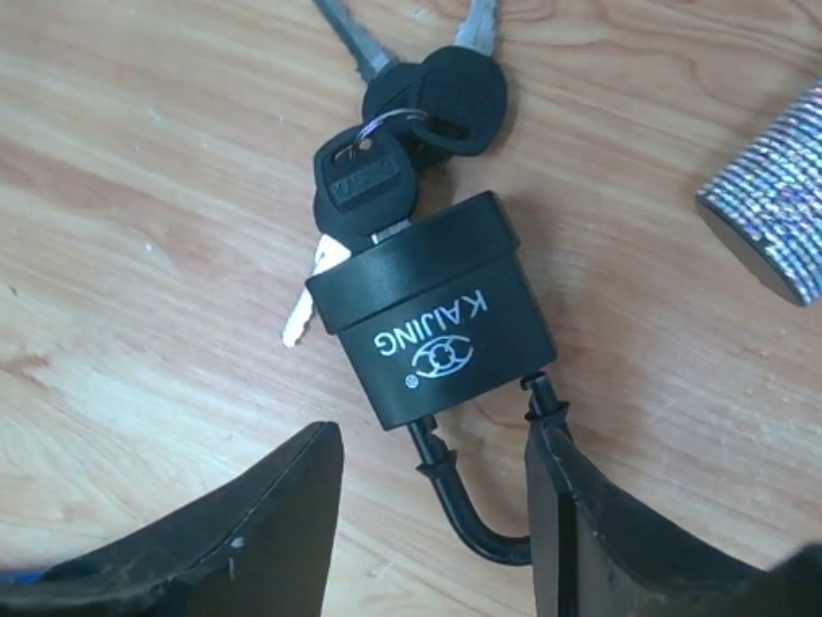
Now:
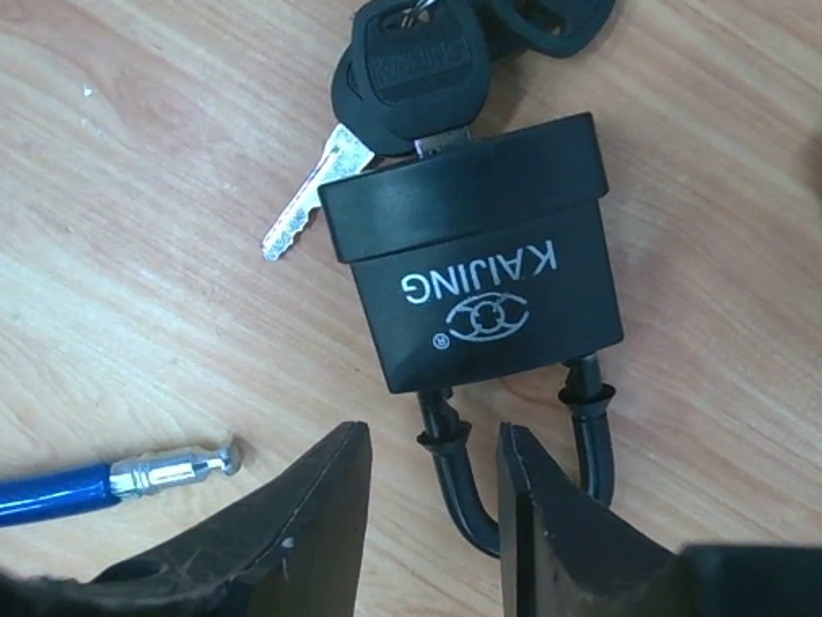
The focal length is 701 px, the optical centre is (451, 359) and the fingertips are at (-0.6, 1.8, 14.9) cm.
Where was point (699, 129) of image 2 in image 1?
[597, 187]
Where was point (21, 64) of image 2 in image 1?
[103, 236]
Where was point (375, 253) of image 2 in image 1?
[351, 322]
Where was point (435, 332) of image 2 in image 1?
[406, 375]
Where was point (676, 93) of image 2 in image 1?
[573, 164]
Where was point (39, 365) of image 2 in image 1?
[133, 456]
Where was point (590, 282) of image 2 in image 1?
[517, 316]
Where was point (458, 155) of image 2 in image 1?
[396, 238]
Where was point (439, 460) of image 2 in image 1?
[436, 483]
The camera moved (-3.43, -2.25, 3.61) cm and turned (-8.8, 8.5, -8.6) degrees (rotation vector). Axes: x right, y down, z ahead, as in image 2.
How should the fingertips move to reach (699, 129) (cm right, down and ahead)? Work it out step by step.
In image 1: (597, 187)
Lens distortion: small
With the camera's turn undone = (597, 187) rotated by (8.8, -8.5, 8.6) degrees = (528, 90)
Parallax in x = 528 − 699 = -171 px
Pixels from centre = 528 − 451 = 77 px
Depth = (focal length × move right − pixels from centre × move ahead) / parallax = (701 × (-3.43) − 77 × 3.61) / (-171) = (-2404.43 − 277.97) / (-171) = -2682.4 / (-171) = 15.7 cm
Right of the camera = (x − centre x) × depth / focal length = (699 − 451) × 15.7 / 701 = 5.6 cm
Down from the camera = (y − centre y) × depth / focal length = (129 − 359) × 15.7 / 701 = -5.2 cm
Offset = (right, down, depth) − fingertips = (5.6, -5.2, 15.7) − (-0.6, 1.8, 14.9) = (6.2, -7.0, 0.8) cm
Between the fingers? no
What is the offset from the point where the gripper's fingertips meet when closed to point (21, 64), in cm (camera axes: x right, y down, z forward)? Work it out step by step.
In image 1: (103, 236)
Lens distortion: small
With the camera's turn undone = (103, 236) rotated by (8.8, -8.5, 8.6) degrees = (-24, 36)
Parallax in x = -24 − 21 = -45 px
Pixels from centre = -24 − 451 = -475 px
Depth = (focal length × move right − pixels from centre × move ahead) / parallax = (701 × (-3.43) − (-475) × 3.61) / (-45) = (-2404.43 − (-1714.75)) / (-45) = -689.68 / (-45) = 15.3 cm
Right of the camera = (x − centre x) × depth / focal length = (21 − 451) × 15.3 / 701 = -9.4 cm
Down from the camera = (y − centre y) × depth / focal length = (64 − 359) × 15.3 / 701 = -6.4 cm
Offset = (right, down, depth) − fingertips = (-9.4, -6.4, 15.3) − (-0.6, 1.8, 14.9) = (-8.8, -8.2, 0.4) cm
Between the fingers? no
